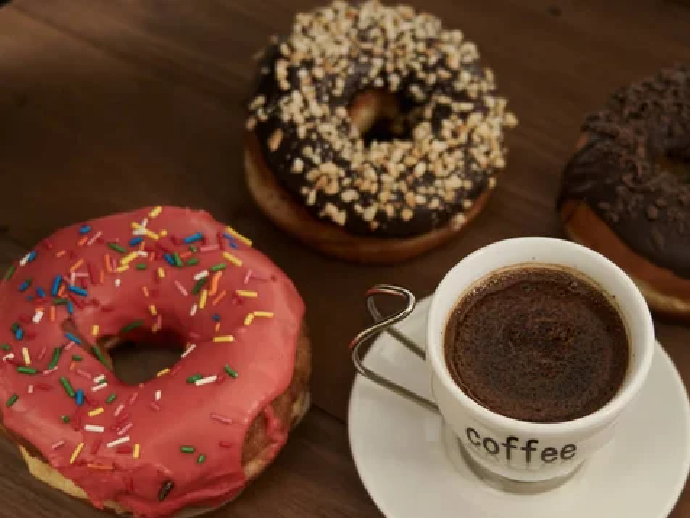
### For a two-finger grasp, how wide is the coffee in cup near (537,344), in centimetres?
5.6 centimetres

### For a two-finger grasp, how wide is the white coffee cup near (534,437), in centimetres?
7.3 centimetres

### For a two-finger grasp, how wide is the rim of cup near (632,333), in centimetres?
6.7 centimetres

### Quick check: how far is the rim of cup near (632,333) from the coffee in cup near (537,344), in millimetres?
29 millimetres

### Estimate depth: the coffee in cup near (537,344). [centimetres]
45.9 centimetres

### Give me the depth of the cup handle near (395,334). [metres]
0.499 metres

